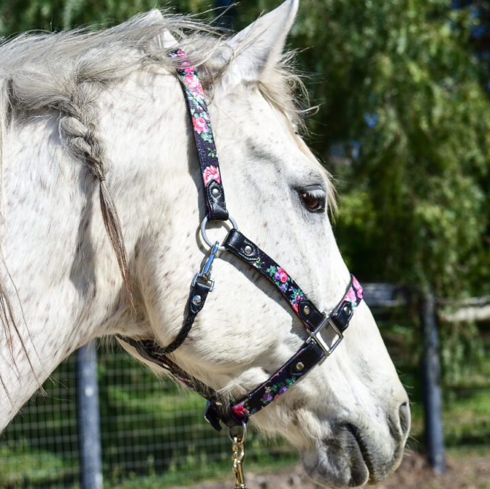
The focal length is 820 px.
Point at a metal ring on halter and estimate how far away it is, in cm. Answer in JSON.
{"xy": [208, 239], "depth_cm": 98.2}
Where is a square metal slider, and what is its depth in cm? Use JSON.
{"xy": [320, 339], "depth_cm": 105.7}
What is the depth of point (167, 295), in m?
0.977
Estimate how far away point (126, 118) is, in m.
0.968
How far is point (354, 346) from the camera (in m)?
1.105
